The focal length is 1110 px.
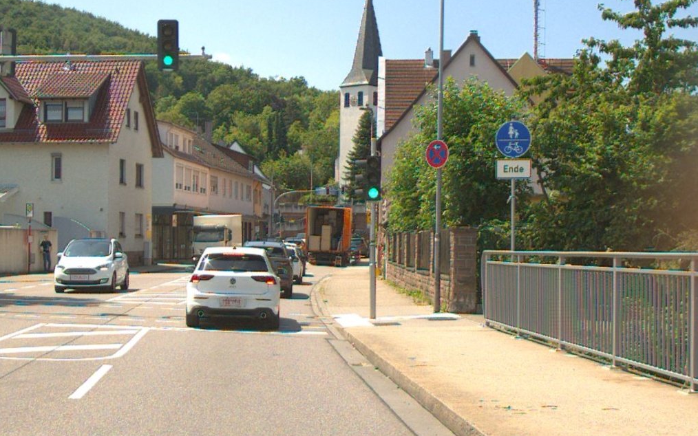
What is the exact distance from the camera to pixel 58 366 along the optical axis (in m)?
13.3

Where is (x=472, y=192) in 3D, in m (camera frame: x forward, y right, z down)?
(25.52, 2.79, -0.54)

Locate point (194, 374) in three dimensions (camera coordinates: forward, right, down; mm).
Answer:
(13159, -1851, 1787)

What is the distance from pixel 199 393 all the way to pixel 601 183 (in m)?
14.0

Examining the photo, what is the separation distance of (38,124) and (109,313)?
41.3 m

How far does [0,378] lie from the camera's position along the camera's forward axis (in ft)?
39.1

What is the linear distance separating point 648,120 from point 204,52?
9.32 meters

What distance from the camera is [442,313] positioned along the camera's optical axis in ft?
78.0

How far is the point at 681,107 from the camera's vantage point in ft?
75.9

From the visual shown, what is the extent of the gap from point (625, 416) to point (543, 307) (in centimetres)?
703

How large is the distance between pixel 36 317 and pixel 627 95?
14.3 m

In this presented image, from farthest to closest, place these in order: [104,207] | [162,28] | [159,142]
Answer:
[159,142], [104,207], [162,28]

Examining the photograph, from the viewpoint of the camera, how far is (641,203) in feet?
76.2

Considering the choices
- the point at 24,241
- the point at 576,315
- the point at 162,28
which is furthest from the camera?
the point at 24,241

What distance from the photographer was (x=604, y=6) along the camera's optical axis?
2595cm

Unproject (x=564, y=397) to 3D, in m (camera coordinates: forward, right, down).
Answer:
(10.61, 2.02, 1.61)

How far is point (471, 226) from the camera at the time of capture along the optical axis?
24.2 metres

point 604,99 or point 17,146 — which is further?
point 17,146

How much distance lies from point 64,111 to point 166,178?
13.8 metres

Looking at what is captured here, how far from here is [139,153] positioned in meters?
67.0

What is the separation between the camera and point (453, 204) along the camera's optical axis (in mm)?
27100

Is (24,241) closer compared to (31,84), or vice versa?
(24,241)

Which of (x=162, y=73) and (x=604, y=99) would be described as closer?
(x=162, y=73)
